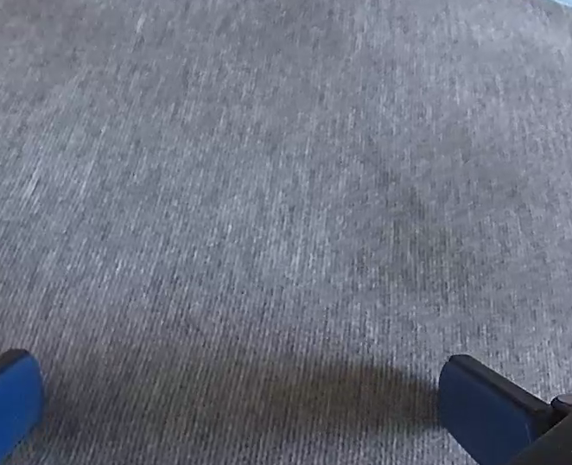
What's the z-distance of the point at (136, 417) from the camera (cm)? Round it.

14 centimetres

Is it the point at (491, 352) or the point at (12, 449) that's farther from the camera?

The point at (491, 352)

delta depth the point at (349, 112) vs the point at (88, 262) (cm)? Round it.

5 centimetres

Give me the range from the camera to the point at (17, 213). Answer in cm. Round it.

16 centimetres

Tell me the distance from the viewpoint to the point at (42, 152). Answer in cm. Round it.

18 centimetres

